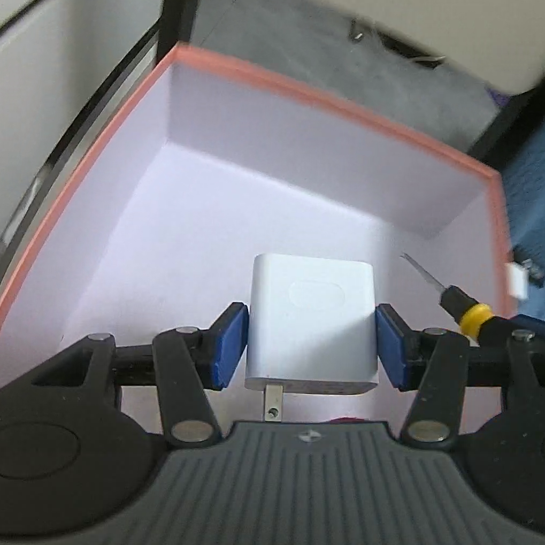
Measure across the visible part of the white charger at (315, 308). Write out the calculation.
True size ≈ 4.9 cm
Opposite edges: (310, 393), (319, 258)
Size in pixels = √((319 - 310)² + (393 - 258)²) = 135 px
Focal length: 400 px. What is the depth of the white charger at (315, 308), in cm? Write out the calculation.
Distance = focal length · true size / size in pixels = 400 · 4.9 / 135 = 14.5 cm
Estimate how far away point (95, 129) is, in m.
0.56
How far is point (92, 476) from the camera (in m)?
0.04
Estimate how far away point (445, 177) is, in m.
0.37
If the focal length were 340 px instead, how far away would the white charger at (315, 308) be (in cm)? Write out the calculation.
Distance = focal length · true size / size in pixels = 340 · 4.9 / 135 = 12.3 cm
